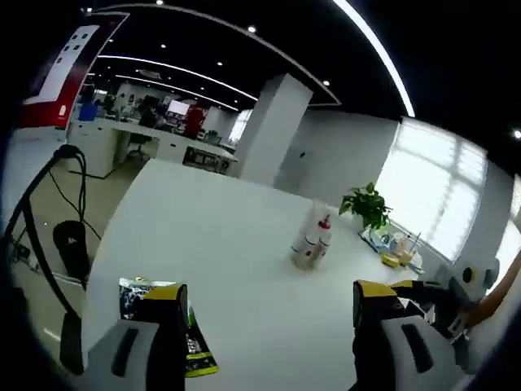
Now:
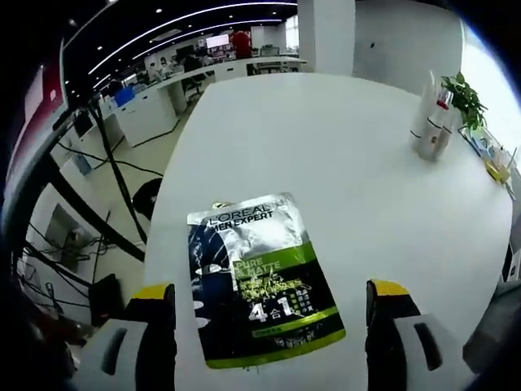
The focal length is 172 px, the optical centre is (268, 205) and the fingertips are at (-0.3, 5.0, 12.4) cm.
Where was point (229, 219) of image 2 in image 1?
[146, 290]
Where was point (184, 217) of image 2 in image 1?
[117, 279]
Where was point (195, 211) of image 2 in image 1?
[125, 277]
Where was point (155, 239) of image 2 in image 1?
[93, 288]
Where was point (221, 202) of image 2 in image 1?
[141, 277]
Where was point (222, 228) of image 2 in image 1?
[141, 294]
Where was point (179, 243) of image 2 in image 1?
[112, 297]
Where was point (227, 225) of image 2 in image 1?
[145, 293]
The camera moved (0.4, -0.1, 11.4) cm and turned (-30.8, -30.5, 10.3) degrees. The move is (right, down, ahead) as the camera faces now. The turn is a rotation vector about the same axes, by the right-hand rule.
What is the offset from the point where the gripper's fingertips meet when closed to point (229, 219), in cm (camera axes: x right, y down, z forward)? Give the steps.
In image 1: (146, 290)
Lens distortion: too large to triangulate
Depth by eye ≈ 16.8 cm
Right of the camera = (x - centre x) · depth / focal length = (229 - 268) · 16.8 / 172 = -3.8 cm
Down from the camera = (y - centre y) · depth / focal length = (219 - 205) · 16.8 / 172 = 1.4 cm
From the fingertips = (right, down, depth) - fingertips = (-3.8, 1.4, 16.8) - (-0.3, 5.0, 12.4) = (-3.5, -3.6, 4.4) cm
If I closed now, would that point be between the fingertips? no
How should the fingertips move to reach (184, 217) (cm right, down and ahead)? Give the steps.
In image 1: (117, 279)
Lens distortion: too large to triangulate
Depth by eye ≈ 17.6 cm
Right of the camera ≈ -9.4 cm
Down from the camera ≈ 1.4 cm
From the fingertips = (right, down, depth) - fingertips = (-9.4, 1.4, 17.6) - (-0.3, 5.0, 12.4) = (-9.1, -3.6, 5.2) cm
If I closed now, would that point be between the fingertips? no
